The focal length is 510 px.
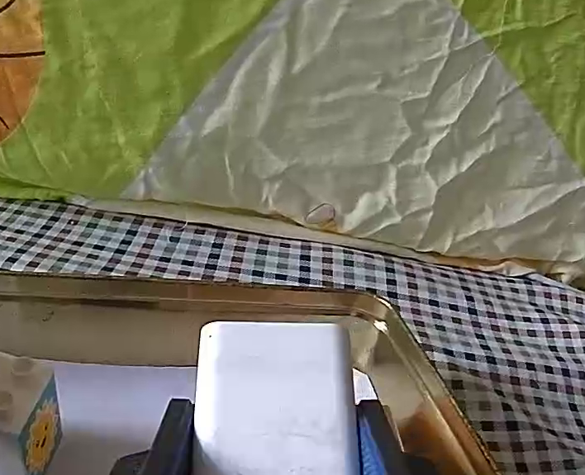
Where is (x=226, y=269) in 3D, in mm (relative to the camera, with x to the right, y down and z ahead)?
(-40, 19, 305)

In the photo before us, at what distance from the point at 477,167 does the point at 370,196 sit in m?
0.076

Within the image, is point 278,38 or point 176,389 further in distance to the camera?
point 278,38

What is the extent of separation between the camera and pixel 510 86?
297 mm

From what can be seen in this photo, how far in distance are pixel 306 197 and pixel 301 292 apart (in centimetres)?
12.5

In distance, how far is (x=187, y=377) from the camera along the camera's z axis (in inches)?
8.14

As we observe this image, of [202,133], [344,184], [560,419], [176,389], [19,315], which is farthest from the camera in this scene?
[344,184]

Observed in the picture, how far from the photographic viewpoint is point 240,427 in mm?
104

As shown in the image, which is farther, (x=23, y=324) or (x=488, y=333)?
(x=488, y=333)

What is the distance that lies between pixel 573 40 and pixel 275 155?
216 millimetres

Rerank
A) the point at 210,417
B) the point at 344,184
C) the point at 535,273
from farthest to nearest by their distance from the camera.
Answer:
1. the point at 535,273
2. the point at 344,184
3. the point at 210,417

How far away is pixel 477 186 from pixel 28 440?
0.301 m

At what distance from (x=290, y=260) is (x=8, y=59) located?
0.216 metres

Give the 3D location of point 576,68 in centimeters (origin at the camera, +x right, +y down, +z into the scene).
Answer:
(19.2, -11.8, 29.4)

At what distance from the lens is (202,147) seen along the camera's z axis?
297mm

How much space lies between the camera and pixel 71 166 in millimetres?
292

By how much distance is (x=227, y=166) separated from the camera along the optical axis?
30.8 centimetres

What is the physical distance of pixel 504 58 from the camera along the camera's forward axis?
0.945 feet

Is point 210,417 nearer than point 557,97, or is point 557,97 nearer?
point 210,417

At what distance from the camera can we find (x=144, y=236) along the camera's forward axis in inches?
12.58

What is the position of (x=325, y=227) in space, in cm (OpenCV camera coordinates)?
(2.2, -0.7, 34.1)

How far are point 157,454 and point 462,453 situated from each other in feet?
0.362

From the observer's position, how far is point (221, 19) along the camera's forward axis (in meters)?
0.262
